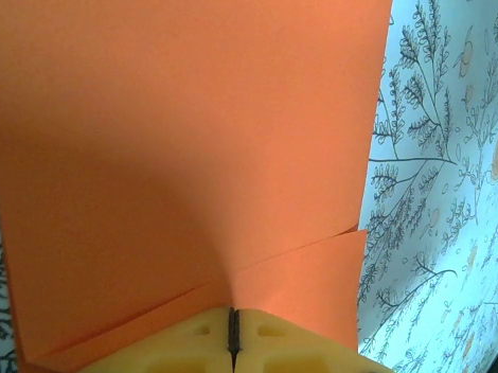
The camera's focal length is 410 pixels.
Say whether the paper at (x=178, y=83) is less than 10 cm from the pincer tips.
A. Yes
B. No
A. Yes
